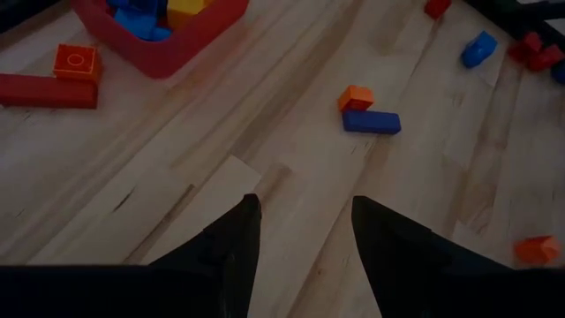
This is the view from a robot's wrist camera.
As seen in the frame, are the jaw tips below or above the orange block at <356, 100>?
below

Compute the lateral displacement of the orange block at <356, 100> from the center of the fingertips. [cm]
right by 7.5 centimeters

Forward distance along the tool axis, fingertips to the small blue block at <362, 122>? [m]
around 0.251 meters

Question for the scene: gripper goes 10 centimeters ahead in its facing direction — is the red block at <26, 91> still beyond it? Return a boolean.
true

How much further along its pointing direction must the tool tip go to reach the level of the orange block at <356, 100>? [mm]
around 251 millimeters

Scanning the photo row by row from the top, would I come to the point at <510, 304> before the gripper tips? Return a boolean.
false

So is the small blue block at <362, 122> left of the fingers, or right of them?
right

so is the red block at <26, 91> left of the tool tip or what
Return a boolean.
true

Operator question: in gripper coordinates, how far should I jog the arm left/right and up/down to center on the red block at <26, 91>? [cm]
left by 24.3 centimeters and up by 2.8 centimeters

